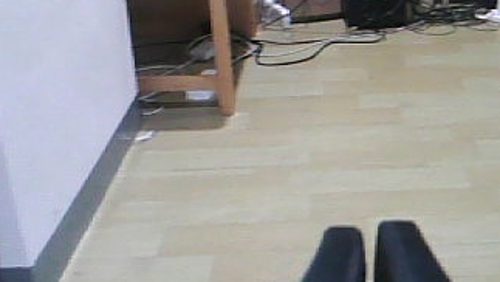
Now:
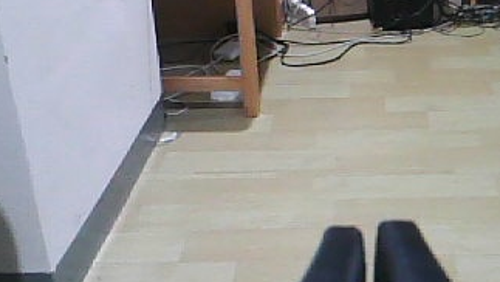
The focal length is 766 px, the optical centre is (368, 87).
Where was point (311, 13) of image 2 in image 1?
[286, 13]
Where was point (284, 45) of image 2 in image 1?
[258, 45]
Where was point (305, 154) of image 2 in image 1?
[280, 150]
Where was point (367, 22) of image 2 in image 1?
[341, 21]
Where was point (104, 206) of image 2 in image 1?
[81, 203]
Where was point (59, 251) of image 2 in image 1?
[37, 247]
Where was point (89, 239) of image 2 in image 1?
[66, 235]
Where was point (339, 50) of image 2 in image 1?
[313, 49]
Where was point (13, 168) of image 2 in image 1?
out of view
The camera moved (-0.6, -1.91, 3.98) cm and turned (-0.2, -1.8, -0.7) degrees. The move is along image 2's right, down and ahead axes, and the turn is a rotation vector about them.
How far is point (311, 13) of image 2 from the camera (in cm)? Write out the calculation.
Same point in image 1: (286, 13)
Lens distortion: small
Without the rotation = (286, 13) rotated by (0.2, 1.8, 0.7) degrees = (311, 10)
Shift in y = 10 − 13 = -3 px, too small to triangulate
Depth ≈ 321.1 cm
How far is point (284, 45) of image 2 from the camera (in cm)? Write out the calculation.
Same point in image 1: (258, 45)
Lens distortion: small
Without the rotation = (258, 45) rotated by (0.2, 1.8, 0.7) degrees = (283, 41)
Shift in y = 41 − 45 = -4 px, too small to triangulate
Depth ≈ 301.3 cm
